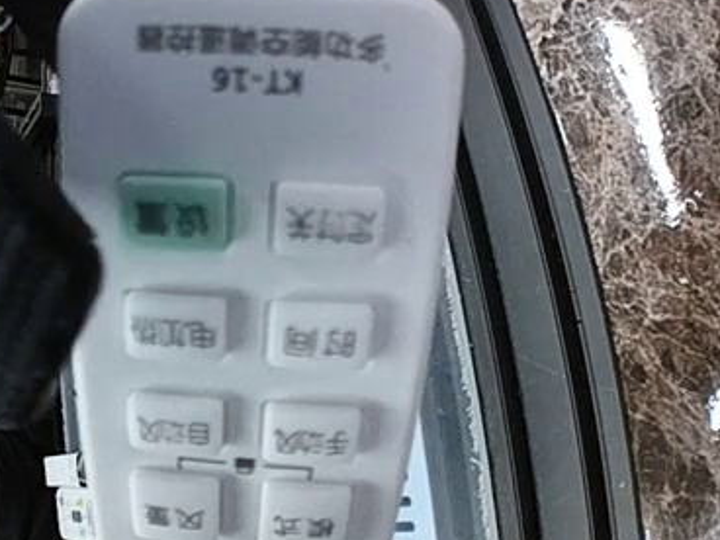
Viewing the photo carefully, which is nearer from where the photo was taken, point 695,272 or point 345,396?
point 345,396

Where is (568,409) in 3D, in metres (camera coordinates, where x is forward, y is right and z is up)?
(0.222, 0.073, -0.048)

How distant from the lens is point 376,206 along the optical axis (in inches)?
2.29

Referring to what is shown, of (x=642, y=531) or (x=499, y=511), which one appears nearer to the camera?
(x=642, y=531)

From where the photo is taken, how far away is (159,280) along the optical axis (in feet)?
0.191

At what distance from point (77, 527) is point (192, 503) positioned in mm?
513

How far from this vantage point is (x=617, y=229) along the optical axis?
213 millimetres

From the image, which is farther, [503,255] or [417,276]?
[503,255]

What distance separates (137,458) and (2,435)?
95.5cm

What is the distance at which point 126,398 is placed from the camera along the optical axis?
2.47 inches

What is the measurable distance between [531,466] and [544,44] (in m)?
0.152

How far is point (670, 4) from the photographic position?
0.196 m

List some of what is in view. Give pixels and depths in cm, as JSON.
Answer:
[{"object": "remote control", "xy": [255, 335], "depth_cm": 6.1}]

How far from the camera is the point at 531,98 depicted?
0.782 feet

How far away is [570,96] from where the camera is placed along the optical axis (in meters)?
0.226

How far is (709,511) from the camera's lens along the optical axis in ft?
0.595

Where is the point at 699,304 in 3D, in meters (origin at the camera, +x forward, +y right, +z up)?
(0.190, 0.105, -0.011)
